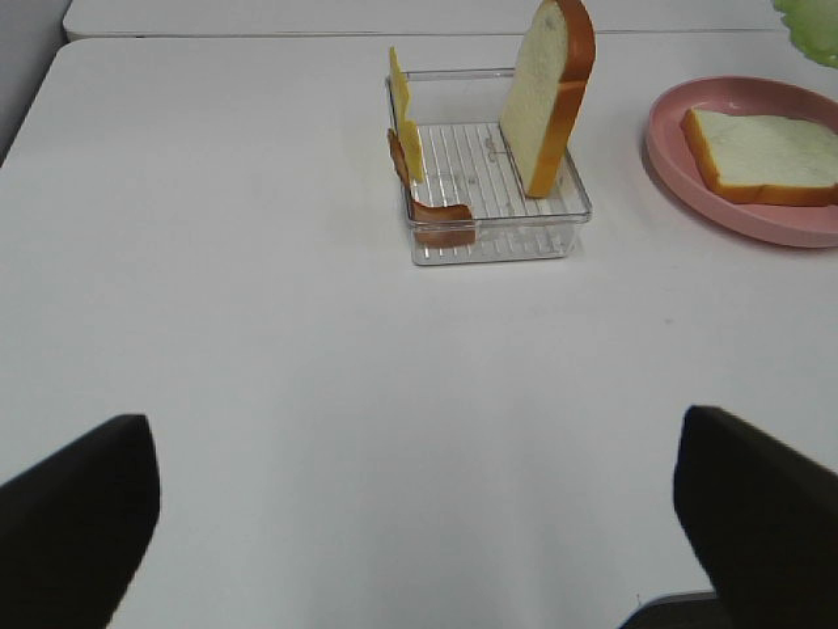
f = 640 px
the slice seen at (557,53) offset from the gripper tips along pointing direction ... 38.9 cm.
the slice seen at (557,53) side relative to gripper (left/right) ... Right.
